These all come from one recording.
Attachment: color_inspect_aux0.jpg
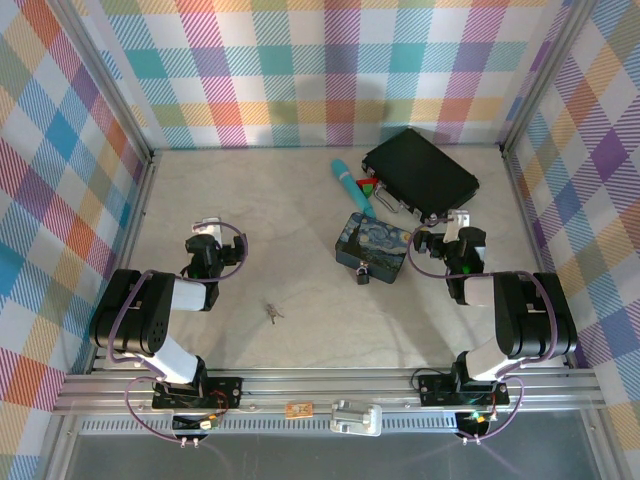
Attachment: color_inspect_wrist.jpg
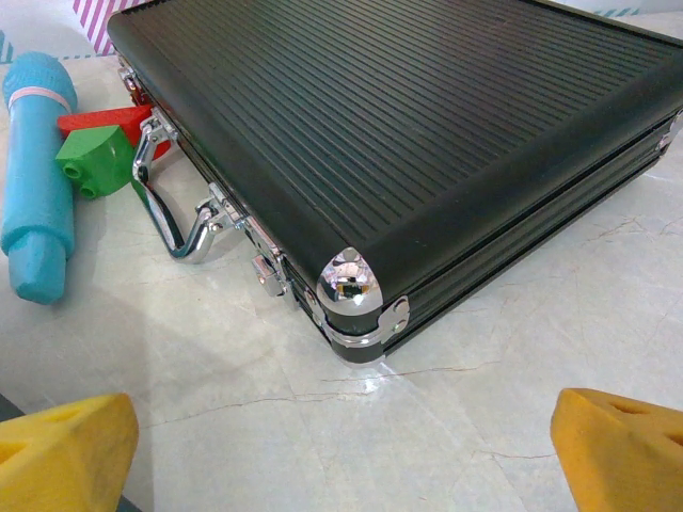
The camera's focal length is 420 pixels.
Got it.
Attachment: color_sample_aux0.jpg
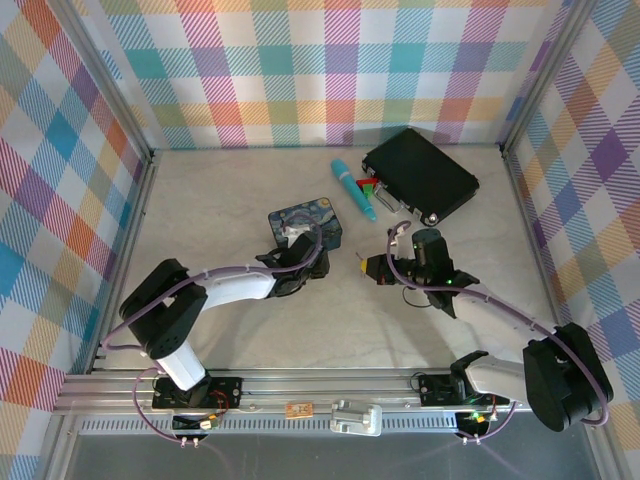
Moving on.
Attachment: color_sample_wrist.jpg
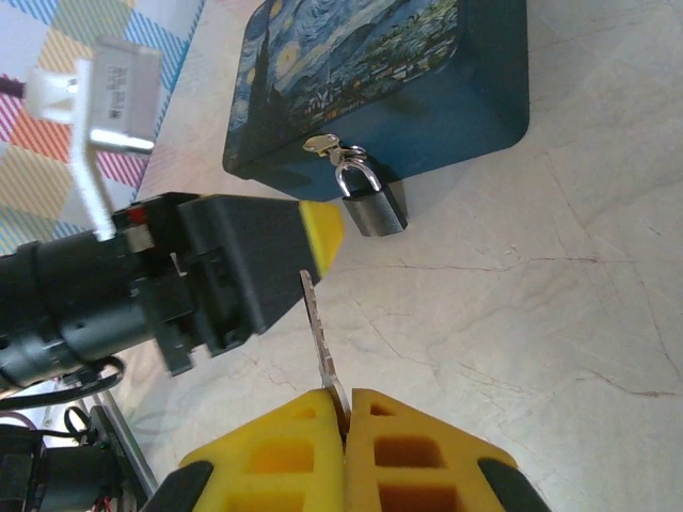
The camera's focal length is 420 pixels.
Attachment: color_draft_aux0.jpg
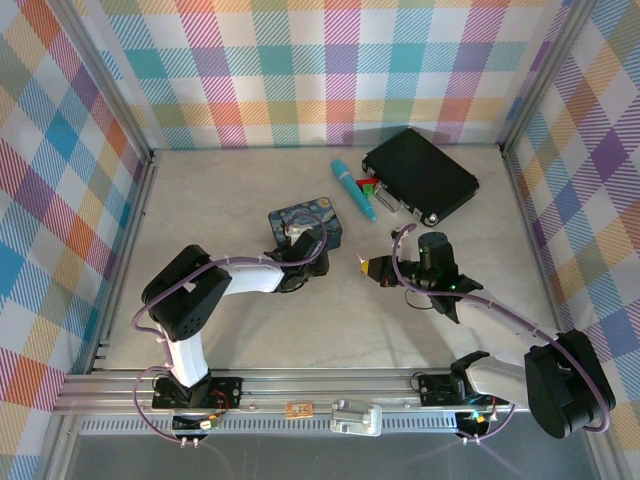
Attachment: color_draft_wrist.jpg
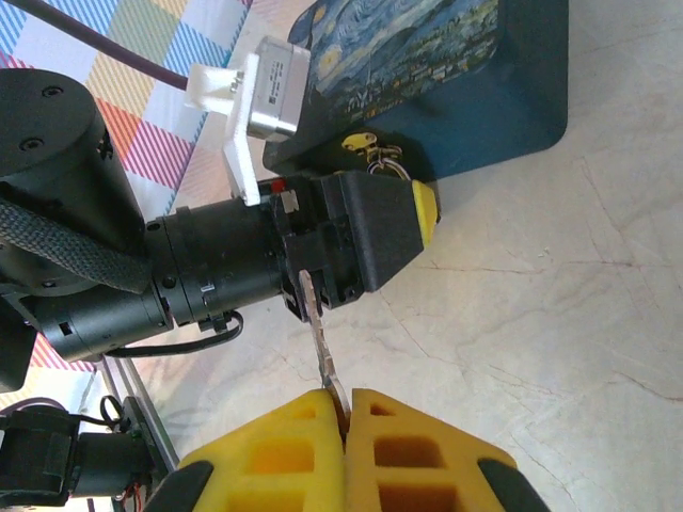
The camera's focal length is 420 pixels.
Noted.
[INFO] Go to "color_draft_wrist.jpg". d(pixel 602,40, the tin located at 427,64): 98 mm
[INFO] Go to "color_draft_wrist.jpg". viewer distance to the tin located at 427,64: 187 mm
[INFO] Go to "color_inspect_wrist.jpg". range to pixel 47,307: 213 mm
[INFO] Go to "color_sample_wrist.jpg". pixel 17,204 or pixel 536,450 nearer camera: pixel 536,450
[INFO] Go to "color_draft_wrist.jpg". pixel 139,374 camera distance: 559 mm
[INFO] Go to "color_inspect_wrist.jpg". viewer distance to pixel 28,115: 268 mm
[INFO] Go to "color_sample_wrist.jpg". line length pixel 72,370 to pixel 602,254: 225 mm
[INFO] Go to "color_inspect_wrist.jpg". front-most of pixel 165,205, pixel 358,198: pixel 358,198
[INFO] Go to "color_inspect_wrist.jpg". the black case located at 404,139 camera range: 160 mm
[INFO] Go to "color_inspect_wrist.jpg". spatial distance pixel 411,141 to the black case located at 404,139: 3 mm
